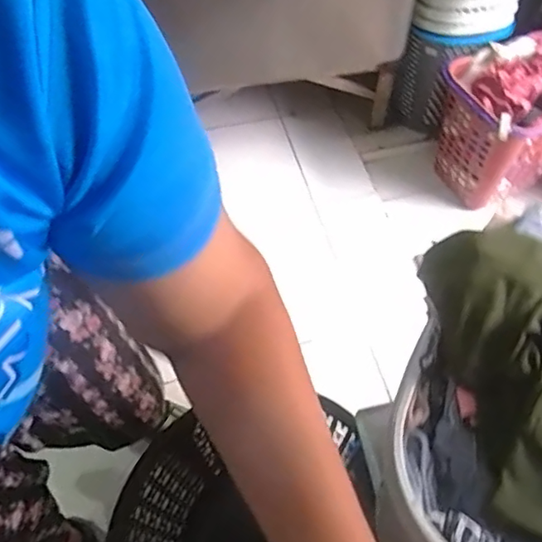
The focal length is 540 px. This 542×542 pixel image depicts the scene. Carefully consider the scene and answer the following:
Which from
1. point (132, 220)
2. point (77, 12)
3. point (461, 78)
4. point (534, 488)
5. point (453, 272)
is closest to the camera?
point (77, 12)

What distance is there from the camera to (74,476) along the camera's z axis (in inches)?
49.20

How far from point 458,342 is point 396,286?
912 mm

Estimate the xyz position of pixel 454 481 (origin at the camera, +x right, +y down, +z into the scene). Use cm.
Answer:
(18.5, 20.8, 55.2)

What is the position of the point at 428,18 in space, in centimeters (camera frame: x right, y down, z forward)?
(41.2, -66.3, 131.5)

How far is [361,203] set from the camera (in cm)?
159.1

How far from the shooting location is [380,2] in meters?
1.348

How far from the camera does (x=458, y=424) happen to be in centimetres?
55.9

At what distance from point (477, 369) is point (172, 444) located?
0.725m

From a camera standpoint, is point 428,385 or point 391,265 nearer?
point 428,385

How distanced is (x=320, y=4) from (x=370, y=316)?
0.855 meters

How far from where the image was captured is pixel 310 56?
4.858 feet

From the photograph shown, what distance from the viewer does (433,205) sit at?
62.61 inches

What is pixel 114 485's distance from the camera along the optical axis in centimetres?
124.3

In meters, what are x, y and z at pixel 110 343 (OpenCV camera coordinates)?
(-0.171, 0.076, 0.643)

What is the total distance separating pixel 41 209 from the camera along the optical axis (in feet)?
0.737

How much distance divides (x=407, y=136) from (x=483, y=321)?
4.133ft

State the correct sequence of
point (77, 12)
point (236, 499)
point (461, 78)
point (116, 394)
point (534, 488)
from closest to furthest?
point (77, 12)
point (534, 488)
point (116, 394)
point (236, 499)
point (461, 78)

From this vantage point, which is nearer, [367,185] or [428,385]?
[428,385]

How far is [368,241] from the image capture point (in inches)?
60.50

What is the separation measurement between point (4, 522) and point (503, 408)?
1.869 ft

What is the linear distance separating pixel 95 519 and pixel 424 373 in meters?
0.874
